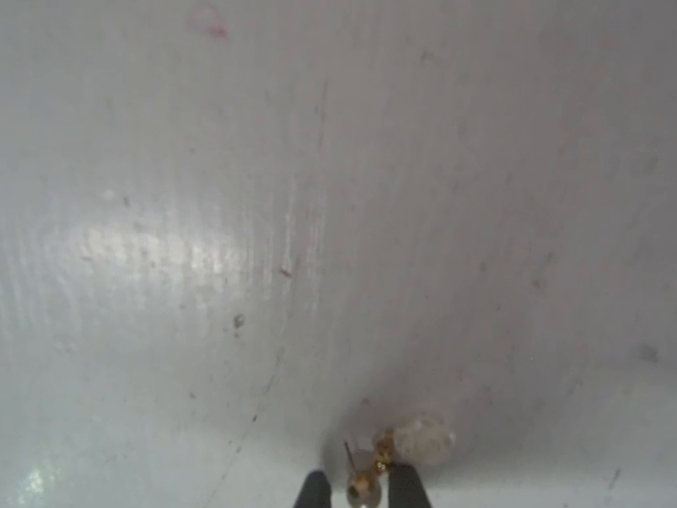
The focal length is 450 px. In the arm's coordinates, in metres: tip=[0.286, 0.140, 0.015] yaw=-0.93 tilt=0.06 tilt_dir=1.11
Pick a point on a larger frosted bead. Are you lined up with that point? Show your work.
Larger frosted bead: pixel (424, 439)
Going straight down, the gripper lands at: (337, 490)
Offset right in the image ≈ 0.018 m
Offset up in the image ≈ 0.012 m
Image right, in the arm's axes = (cos(yaw), sin(yaw)) = (cos(-0.93), sin(-0.93)) = (0.598, -0.802)
Image up, in the arm's axes = (-sin(yaw), cos(yaw)) = (0.802, 0.598)
Move = offset right × image right + offset up × image up = 0.018 × (0.598, -0.802) + 0.012 × (0.802, 0.598) = (0.020, -0.007) m
Target = tip + move = (0.286, 0.140) + (0.020, -0.007) = (0.306, 0.133) m
Length of the move = √(0.020² + (-0.007)²) = 0.021 m
Lined up (within 0.02 m)? 0.021 ≥ 0.02, so no
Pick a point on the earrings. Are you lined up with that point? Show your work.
Earrings: pixel (365, 495)
Going straight down, the gripper lands at: (337, 490)
Offset right in the image ≈ 0.006 m
Offset up in the image ≈ -0.001 m
Image right, in the arm's axes = (cos(yaw), sin(yaw)) = (cos(-0.93), sin(-0.93)) = (0.598, -0.802)
Image up, in the arm's axes = (-sin(yaw), cos(yaw)) = (0.802, 0.598)
Move = offset right × image right + offset up × image up = 0.006 × (0.598, -0.802) + (-0.001) × (0.802, 0.598) = (0.003, -0.005) m
Target = tip + move = (0.286, 0.140) + (0.003, -0.005) = (0.289, 0.135) m
Length of the move = √(0.003² + (-0.005)²) = 0.006 m
Lined up (within 0.02 m)? 0.006 < 0.02, so yes
